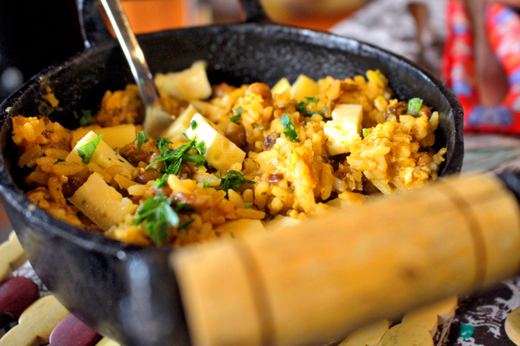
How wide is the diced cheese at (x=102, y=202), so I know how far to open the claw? about 1.3 centimeters
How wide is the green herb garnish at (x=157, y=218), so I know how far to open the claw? about 1.4 centimeters
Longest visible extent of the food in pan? about 14.8 centimeters
